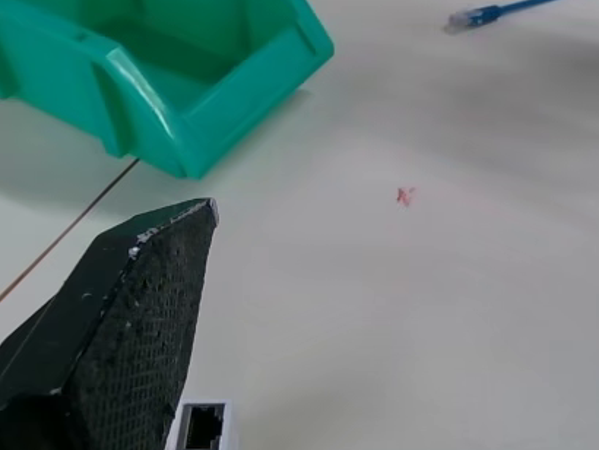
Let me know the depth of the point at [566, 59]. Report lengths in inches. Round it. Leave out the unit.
14
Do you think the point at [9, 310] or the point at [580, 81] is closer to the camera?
point at [9, 310]
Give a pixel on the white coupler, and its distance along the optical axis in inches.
[203, 446], 7 inches
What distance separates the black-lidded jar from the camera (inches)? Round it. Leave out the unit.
Black-lidded jar not found.
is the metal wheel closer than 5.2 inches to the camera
Not in this picture.
